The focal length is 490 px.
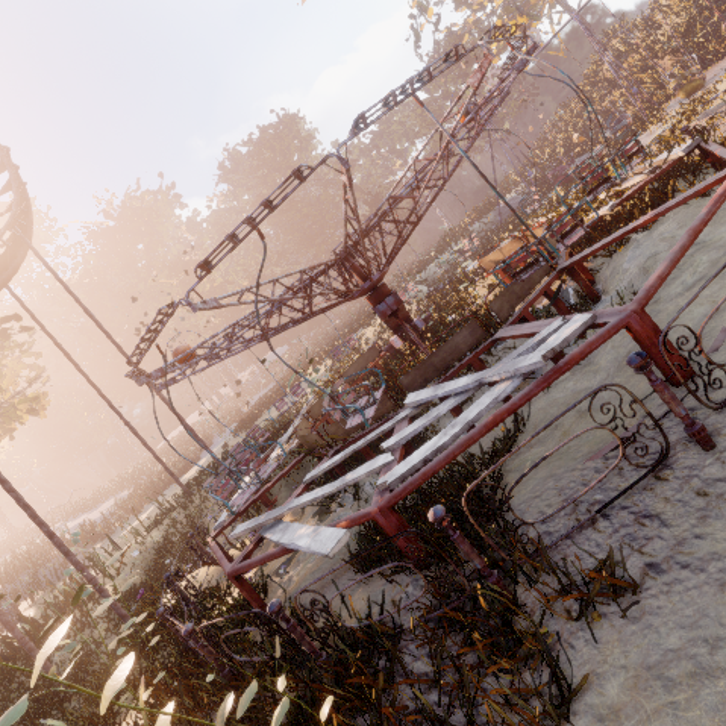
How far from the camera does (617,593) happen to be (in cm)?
355

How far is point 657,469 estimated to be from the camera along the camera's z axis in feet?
13.9

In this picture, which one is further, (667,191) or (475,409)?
(667,191)

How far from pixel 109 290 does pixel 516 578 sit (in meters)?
68.6

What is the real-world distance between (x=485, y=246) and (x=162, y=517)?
20871 mm

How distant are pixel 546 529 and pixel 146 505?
33.4 m

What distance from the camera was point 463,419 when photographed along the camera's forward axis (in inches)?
213

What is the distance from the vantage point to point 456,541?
4092 mm

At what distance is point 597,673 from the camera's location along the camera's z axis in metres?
3.19

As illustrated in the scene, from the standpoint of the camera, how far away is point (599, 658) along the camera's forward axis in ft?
10.7

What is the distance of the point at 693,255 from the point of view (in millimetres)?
7178

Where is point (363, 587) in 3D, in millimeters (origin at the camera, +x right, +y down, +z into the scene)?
(-23, 2627, 5868)

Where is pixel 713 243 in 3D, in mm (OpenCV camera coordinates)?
(4873, -1699, 7075)

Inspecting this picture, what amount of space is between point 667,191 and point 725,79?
13776mm

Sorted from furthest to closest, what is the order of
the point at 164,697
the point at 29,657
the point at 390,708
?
the point at 29,657, the point at 164,697, the point at 390,708

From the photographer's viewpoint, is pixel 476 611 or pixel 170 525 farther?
pixel 170 525

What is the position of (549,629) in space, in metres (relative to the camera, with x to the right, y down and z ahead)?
(1.33, 1.92, 3.72)

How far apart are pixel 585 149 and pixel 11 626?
34.0 metres

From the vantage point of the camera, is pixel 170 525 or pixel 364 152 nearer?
pixel 170 525

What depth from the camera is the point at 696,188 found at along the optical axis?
6.58m

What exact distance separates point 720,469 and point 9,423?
29251 millimetres

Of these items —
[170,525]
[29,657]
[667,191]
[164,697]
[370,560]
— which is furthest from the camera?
[170,525]

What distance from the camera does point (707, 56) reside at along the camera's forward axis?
24.1 m
